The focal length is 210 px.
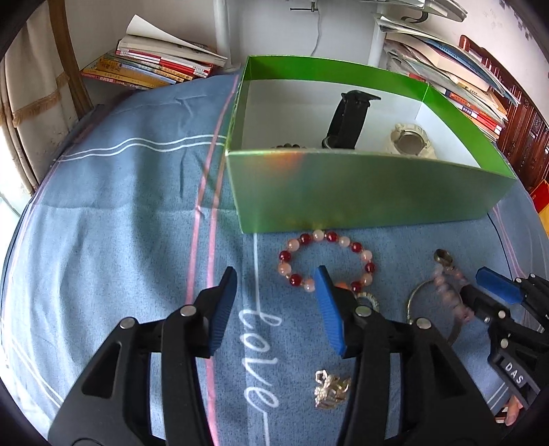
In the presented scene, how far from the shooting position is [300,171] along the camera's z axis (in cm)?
10.0

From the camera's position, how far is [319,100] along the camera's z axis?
25.6 centimetres

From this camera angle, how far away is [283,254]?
14.2 centimetres

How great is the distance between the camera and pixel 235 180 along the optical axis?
104mm

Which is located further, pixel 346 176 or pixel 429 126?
pixel 429 126

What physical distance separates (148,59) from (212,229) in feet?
1.252

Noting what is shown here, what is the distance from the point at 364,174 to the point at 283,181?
43mm

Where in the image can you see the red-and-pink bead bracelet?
[326,260]

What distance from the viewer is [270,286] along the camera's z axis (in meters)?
0.131

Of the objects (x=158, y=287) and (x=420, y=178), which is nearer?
(x=420, y=178)

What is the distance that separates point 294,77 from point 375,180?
0.202 meters

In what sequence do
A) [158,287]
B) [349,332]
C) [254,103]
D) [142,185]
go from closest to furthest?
[349,332] < [158,287] < [142,185] < [254,103]

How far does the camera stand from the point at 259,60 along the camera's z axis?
20.5 cm

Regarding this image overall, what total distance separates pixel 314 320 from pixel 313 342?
1.4cm

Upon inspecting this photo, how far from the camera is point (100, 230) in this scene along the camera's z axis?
0.151m

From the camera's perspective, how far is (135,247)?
140mm

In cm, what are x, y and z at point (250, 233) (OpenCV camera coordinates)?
(-1.7, 1.2, 15.3)

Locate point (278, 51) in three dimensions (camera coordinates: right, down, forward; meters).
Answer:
(0.011, -0.413, 0.407)
